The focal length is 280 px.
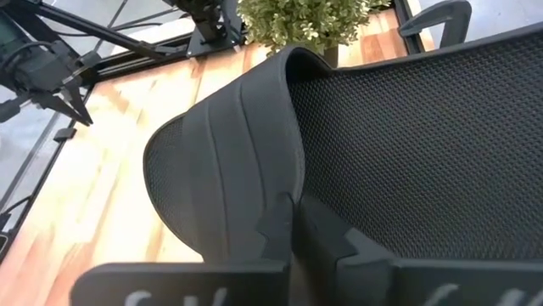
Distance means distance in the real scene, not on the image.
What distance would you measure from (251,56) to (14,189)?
54.6 cm

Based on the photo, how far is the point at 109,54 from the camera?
649mm

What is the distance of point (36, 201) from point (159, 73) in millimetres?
341

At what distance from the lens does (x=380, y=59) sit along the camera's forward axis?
41.9 cm

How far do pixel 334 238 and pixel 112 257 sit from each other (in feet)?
1.444

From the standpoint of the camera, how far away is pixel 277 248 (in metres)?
0.063

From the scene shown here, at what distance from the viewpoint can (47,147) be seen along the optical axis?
58.5cm

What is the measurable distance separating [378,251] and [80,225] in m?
0.529

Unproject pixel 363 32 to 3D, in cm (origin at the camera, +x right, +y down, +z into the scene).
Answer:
(15.8, -20.2, 45.3)

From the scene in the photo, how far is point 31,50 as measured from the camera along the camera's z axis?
1.375 feet

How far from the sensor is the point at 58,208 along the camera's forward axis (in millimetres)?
489

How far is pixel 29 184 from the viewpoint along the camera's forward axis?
54.8cm

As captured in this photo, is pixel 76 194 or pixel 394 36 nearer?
pixel 394 36

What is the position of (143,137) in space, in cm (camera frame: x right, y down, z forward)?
(-23.0, -3.1, 50.3)

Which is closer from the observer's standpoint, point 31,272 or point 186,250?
point 186,250

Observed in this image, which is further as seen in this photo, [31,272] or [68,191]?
[68,191]

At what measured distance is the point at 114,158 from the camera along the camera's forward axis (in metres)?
0.502
